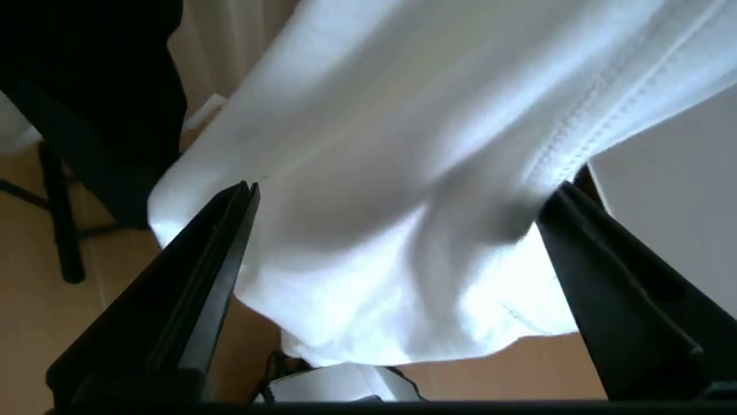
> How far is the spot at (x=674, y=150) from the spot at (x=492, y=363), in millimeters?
The distance is about 846 mm.
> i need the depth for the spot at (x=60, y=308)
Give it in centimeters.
It's roughly 96.6 cm from the lens.
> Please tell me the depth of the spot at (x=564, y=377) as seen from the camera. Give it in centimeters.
125.8 cm.
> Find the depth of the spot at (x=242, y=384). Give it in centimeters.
101.9 cm, roughly.
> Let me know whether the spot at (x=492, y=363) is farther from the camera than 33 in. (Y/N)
Y
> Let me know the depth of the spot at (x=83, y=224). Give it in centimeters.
About 102.0 cm.
